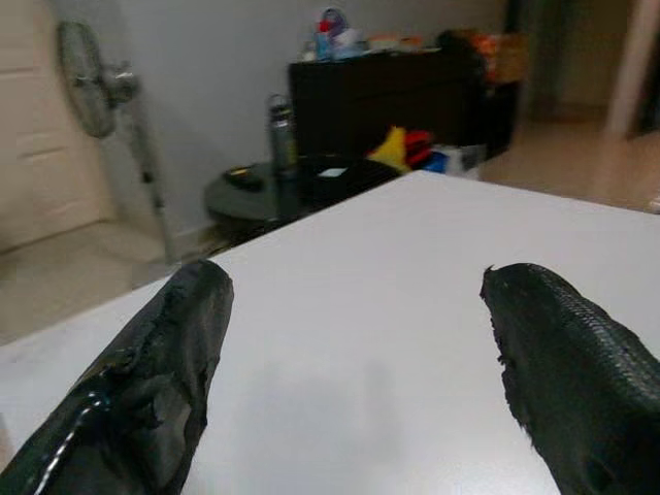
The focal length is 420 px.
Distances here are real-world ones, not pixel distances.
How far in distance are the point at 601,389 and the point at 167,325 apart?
6.9 centimetres

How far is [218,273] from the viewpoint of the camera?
0.313 ft

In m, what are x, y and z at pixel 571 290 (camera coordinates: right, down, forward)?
(0.046, 0.009, 0.079)

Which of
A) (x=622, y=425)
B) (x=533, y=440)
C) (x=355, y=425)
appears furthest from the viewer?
(x=355, y=425)

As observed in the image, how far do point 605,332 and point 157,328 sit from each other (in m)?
0.073

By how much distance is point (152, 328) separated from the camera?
69 millimetres

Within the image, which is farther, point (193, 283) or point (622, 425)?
point (193, 283)

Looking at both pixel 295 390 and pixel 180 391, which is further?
pixel 295 390

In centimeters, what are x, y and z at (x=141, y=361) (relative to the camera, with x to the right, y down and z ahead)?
(-2.9, 1.8, 6.3)

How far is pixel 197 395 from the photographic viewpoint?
77 millimetres

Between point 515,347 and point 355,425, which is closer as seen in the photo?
point 515,347

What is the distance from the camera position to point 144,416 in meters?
0.061

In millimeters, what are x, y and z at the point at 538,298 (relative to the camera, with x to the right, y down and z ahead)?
(40, 10, 79)

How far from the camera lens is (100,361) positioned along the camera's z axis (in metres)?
0.062

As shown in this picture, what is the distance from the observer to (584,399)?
66 mm

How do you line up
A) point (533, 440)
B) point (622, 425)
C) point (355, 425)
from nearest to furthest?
point (622, 425) < point (533, 440) < point (355, 425)

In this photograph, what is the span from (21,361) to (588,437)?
40.8cm

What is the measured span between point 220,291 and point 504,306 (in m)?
0.063

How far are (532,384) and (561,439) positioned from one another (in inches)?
0.43

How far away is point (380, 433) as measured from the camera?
0.261 m

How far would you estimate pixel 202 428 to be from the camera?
79 millimetres

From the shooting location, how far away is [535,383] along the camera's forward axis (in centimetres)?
8.0

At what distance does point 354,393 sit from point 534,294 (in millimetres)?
229
